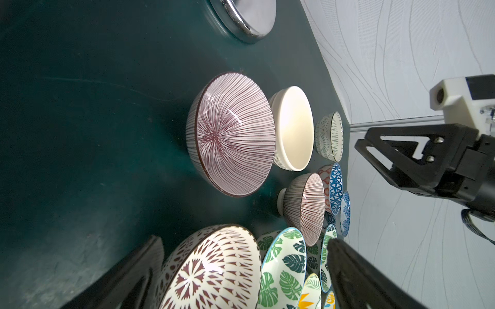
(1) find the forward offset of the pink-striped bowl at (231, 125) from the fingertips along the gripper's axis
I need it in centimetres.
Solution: 13.6 centimetres
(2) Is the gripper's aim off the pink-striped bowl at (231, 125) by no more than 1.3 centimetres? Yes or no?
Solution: no
